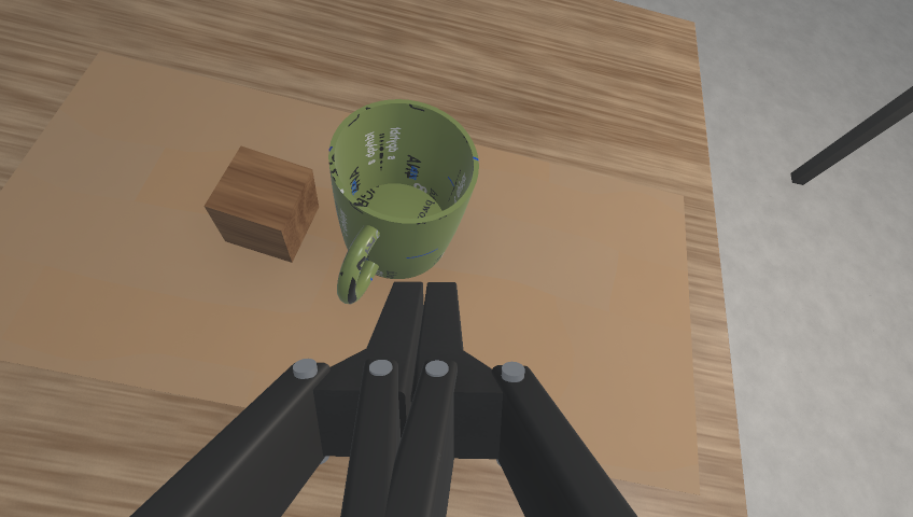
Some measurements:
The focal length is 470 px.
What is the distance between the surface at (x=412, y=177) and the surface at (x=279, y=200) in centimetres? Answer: 9.5cm.
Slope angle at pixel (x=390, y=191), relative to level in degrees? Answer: 0 degrees.
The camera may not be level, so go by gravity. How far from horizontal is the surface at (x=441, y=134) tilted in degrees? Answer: 89 degrees.
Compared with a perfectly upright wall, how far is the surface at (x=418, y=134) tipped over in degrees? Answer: 1 degree.
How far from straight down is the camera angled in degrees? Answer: 26 degrees.
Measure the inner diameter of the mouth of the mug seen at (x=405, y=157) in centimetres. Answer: 7.5cm.
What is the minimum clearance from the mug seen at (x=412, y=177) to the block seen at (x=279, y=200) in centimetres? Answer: 1.6cm.
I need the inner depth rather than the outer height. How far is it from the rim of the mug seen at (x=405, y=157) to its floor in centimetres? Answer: 7.8cm.
